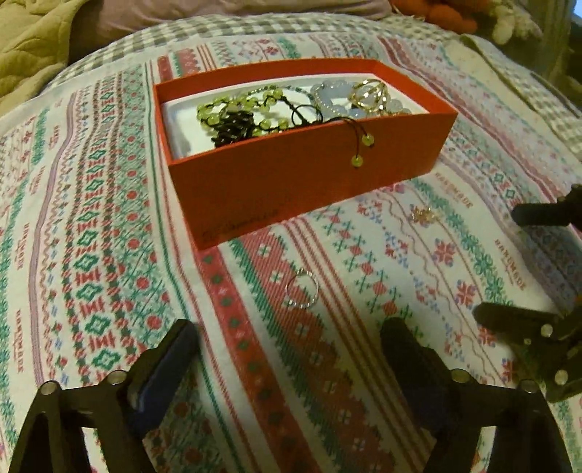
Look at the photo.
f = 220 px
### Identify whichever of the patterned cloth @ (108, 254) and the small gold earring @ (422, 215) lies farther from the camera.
small gold earring

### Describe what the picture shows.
Dark gripper fingers reach over a patterned cloth where a small ring-shaped piece of jewellery lies in front of an orange-red box holding beaded and metallic jewellery.

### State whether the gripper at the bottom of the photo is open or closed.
It is open.

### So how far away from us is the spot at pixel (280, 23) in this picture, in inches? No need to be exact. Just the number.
11

